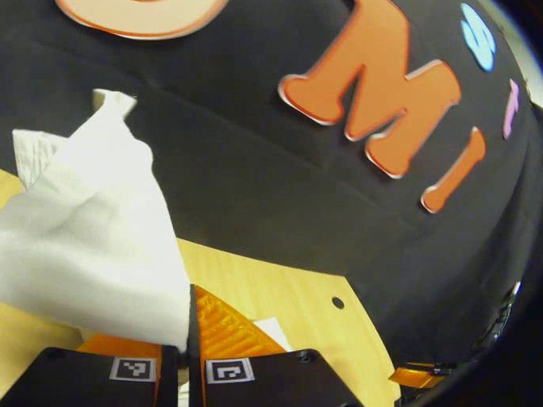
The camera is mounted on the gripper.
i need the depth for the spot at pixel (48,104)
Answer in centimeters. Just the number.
28.7
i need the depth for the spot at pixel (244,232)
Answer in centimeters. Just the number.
60.6
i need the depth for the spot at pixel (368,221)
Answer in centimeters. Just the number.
68.5
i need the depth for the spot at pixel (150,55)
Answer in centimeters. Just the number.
30.0
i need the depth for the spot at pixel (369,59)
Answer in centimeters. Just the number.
37.5
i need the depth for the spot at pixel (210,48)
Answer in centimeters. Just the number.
31.7
